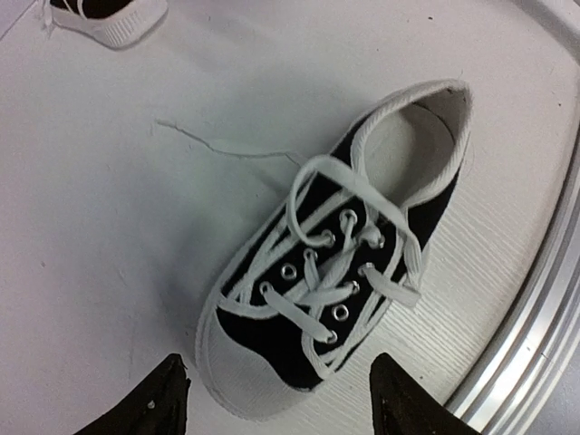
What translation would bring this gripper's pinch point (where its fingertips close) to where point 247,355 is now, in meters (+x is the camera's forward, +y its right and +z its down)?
(0.068, -0.020, 0.030)

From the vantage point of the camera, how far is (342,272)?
0.490 feet

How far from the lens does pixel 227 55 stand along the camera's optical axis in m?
0.245

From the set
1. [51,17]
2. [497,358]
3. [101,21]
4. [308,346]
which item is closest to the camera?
[308,346]

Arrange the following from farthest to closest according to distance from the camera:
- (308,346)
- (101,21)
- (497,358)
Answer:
(101,21)
(497,358)
(308,346)

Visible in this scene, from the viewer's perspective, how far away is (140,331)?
0.205 meters

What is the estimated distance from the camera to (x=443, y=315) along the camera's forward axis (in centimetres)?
19.9

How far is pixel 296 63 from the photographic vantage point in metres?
0.241

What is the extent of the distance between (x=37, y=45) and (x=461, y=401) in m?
0.587

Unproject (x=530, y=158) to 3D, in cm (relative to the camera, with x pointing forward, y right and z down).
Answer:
(21.8, 22.9, -5.0)

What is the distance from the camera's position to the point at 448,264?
206mm

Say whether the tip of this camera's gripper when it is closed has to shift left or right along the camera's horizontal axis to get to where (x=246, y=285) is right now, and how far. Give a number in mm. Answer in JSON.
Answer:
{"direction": "left", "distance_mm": 20}

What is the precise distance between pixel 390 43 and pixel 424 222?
189 mm

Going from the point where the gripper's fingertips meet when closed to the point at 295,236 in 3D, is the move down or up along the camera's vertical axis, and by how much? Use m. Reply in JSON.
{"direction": "up", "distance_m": 0.039}

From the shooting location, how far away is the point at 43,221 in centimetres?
22.5

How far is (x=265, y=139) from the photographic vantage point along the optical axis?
0.749ft

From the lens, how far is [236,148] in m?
0.228

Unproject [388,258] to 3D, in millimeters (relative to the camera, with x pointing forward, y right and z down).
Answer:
(143, 52, 23)

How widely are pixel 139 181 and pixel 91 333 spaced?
0.430 ft

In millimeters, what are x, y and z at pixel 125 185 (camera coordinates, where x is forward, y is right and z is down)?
(227, -126, -21)

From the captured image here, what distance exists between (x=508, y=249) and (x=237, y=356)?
22.2cm

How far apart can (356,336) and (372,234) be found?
0.187 feet

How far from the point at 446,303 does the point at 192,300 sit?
186mm

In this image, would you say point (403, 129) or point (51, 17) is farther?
point (51, 17)

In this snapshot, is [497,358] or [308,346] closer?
[308,346]

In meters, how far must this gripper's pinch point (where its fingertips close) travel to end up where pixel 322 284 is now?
0.064

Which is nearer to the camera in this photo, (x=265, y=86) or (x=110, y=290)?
(x=110, y=290)
